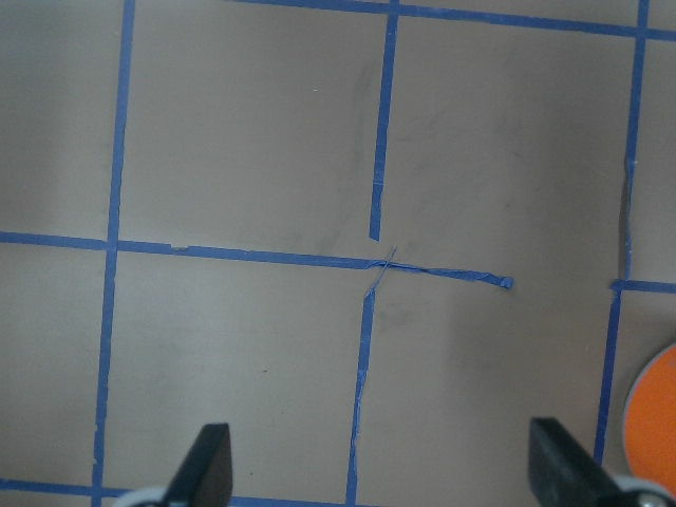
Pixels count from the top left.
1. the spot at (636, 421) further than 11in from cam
yep
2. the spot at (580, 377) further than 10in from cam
yep
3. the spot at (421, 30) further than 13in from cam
yep
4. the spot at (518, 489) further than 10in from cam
yep
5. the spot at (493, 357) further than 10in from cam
yep
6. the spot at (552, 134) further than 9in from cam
yep
